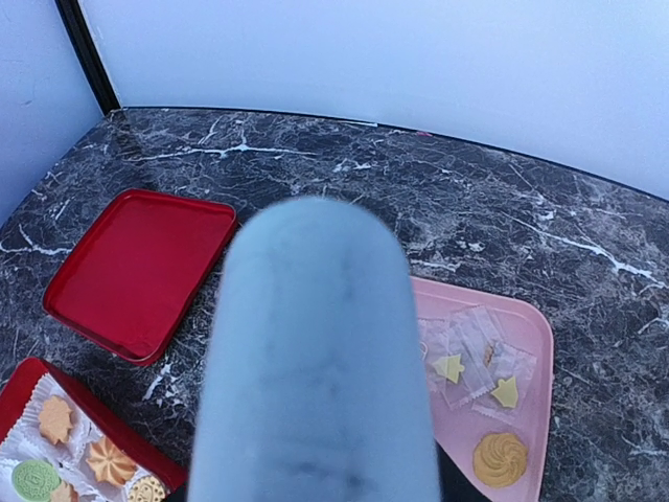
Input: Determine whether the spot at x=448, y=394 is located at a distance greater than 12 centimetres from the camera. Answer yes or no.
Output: Yes.
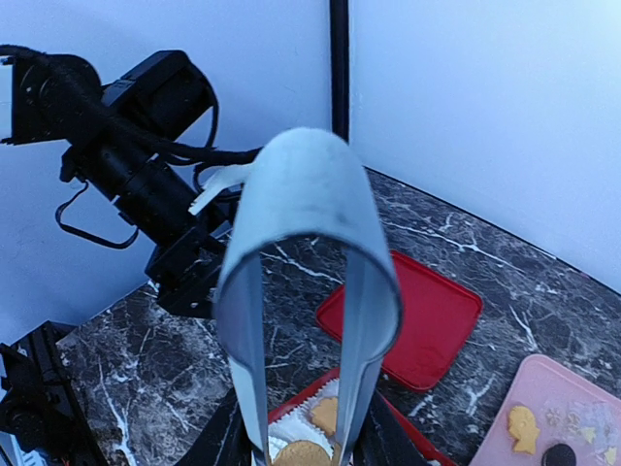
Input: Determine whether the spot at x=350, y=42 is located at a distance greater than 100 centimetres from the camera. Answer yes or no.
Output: No.
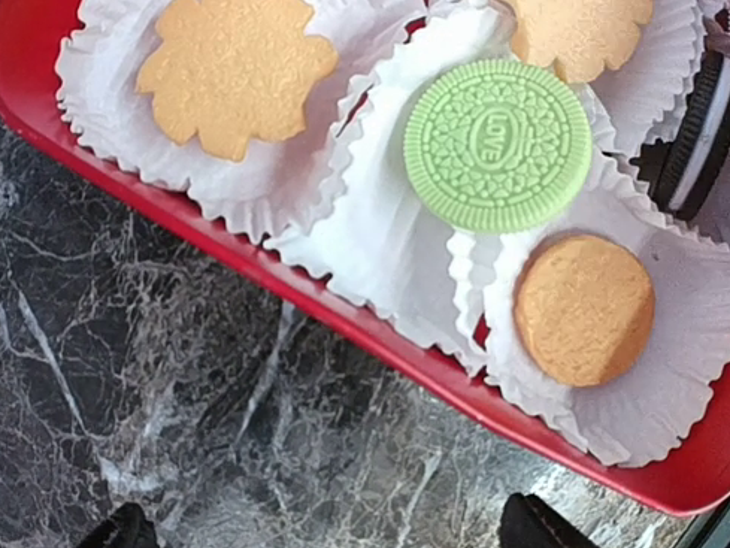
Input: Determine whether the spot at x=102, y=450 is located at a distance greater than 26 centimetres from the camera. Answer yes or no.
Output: No.
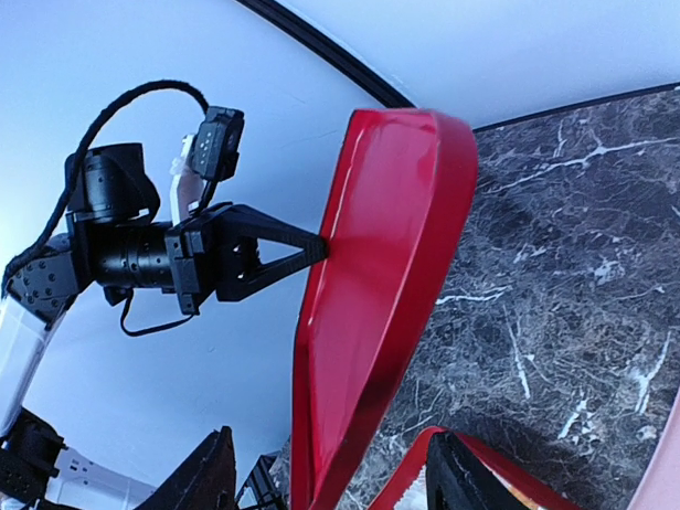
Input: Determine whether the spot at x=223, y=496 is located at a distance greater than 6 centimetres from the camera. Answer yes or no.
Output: Yes.
